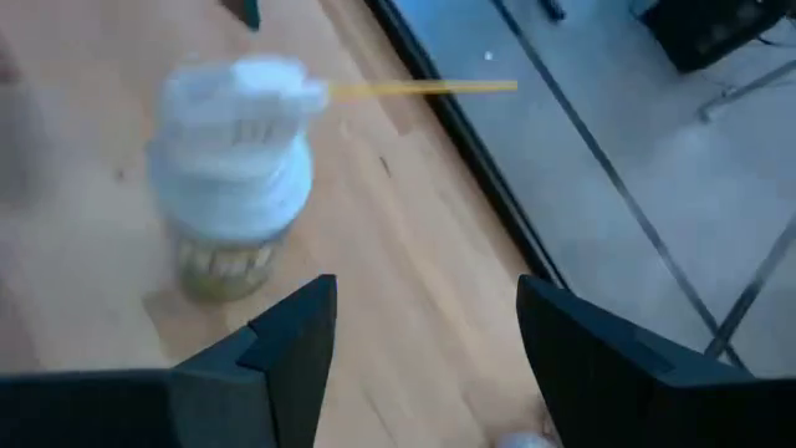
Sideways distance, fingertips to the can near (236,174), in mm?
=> Left: 81 mm
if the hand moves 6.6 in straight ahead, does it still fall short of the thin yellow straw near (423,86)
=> Yes
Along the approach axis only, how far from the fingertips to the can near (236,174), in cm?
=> About 8 cm
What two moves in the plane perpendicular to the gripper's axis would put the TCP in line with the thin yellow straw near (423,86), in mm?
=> Right: 15 mm; up: 41 mm
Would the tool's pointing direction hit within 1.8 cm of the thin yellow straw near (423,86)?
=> No
